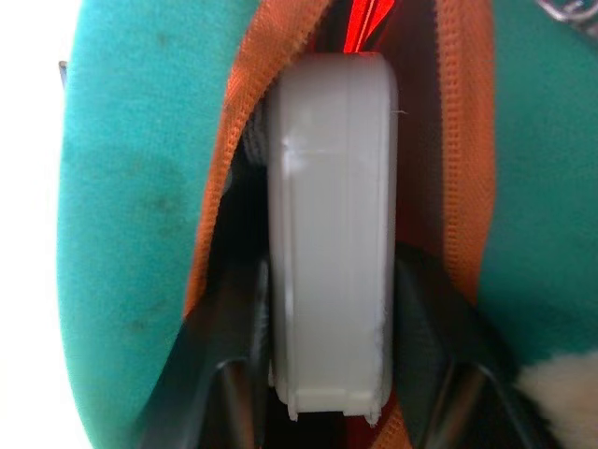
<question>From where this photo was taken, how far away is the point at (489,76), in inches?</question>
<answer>2.7</answer>
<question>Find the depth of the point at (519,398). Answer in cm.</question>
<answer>6.2</answer>
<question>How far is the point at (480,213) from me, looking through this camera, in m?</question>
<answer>0.073</answer>
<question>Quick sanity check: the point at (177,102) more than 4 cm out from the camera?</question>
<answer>Yes</answer>
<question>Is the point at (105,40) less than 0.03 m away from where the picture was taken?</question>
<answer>No</answer>
